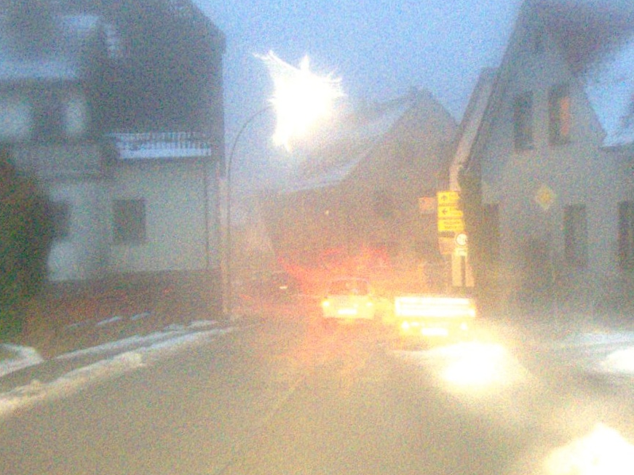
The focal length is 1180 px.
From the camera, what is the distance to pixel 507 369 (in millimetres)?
16535

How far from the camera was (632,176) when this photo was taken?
89.3 feet

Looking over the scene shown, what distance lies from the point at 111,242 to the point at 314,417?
920 inches

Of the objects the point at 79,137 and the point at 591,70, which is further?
the point at 79,137

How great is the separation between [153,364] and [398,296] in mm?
6376

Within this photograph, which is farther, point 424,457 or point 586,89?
point 586,89

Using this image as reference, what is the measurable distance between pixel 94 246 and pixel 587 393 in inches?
801

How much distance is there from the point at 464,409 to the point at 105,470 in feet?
17.1

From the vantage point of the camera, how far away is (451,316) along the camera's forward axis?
24.5m

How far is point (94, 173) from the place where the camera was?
32.6 meters

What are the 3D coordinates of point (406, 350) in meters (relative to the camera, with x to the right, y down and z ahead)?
(1.88, 2.27, 24.62)

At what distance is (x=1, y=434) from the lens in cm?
1129

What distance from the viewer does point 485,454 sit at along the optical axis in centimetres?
992

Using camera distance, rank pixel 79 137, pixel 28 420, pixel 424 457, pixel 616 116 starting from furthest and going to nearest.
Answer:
pixel 79 137, pixel 616 116, pixel 28 420, pixel 424 457

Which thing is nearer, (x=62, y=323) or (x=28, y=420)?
(x=28, y=420)

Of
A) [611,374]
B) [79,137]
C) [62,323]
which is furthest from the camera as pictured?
[79,137]

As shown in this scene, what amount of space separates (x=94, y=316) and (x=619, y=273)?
39.8 feet

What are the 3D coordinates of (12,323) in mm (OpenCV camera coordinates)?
(-4609, 1242, 17999)

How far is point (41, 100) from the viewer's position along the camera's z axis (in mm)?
34887

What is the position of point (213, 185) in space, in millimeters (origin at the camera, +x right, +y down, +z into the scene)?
(-3075, -1467, 35190)

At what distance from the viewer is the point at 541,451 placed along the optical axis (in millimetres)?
10124

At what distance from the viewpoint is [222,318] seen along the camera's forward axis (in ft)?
115

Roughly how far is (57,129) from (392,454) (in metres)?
26.8
